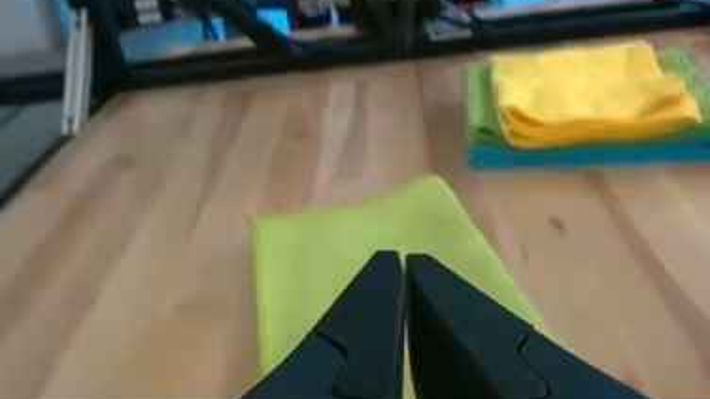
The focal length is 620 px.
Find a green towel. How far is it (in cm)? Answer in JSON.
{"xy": [314, 244], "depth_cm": 42.0}
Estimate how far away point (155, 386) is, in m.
0.324
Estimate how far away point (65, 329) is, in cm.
37.3
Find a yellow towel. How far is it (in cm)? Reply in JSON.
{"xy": [578, 93], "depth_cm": 50.7}
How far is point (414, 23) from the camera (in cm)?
52.4
